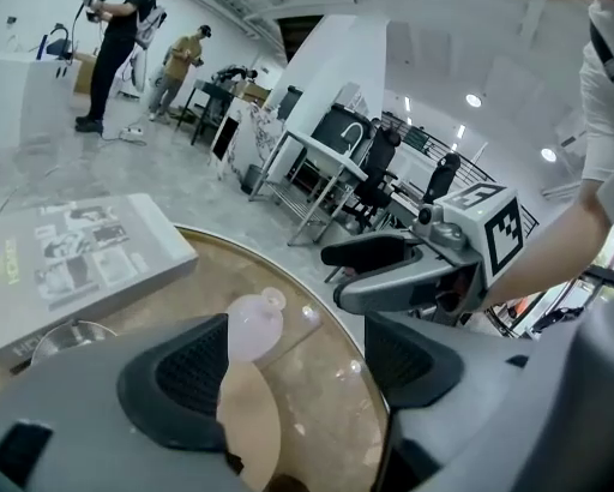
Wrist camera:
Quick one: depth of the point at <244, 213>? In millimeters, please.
1462 mm
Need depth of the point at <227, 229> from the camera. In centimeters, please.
116 cm
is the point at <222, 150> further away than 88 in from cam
no
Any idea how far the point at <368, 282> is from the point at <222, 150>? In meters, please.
1.98 m
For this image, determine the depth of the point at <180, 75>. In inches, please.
68 in
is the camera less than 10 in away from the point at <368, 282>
yes
